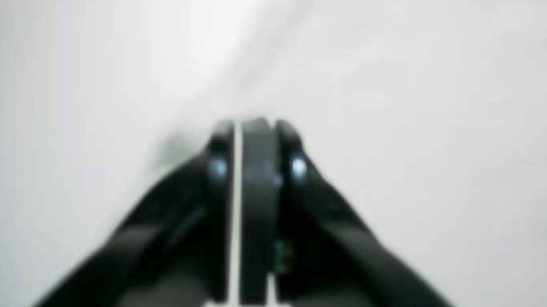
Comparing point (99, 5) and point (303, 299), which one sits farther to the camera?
point (99, 5)

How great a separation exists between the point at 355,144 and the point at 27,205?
17.1 centimetres

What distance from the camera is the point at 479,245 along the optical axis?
0.200m

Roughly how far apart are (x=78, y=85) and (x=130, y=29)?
44 millimetres

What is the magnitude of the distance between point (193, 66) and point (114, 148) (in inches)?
2.41

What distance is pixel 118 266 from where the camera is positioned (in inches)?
2.65

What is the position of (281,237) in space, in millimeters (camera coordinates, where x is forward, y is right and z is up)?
(97, 2, -19)

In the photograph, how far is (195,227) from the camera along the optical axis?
8.7cm

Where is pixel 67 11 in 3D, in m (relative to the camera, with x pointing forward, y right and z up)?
(0.258, -0.124, 0.085)

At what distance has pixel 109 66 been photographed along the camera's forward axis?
0.795 feet

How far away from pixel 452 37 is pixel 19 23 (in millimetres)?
249

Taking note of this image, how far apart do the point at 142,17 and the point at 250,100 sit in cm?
8.6

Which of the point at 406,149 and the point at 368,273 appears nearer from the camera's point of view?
the point at 368,273

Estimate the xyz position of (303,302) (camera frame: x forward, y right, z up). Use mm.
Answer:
(95, 7, -33)

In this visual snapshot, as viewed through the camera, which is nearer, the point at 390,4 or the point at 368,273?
the point at 368,273

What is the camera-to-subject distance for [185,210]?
3.31 inches

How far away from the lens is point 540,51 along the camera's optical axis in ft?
0.760

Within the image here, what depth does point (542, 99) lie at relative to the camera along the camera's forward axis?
0.730ft

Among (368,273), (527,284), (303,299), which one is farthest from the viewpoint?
(527,284)

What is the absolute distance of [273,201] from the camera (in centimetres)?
9.3

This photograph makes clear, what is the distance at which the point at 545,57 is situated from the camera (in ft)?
0.754

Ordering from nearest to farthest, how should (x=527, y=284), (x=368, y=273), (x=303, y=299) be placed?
(x=368, y=273), (x=303, y=299), (x=527, y=284)

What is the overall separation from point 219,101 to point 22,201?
116 millimetres
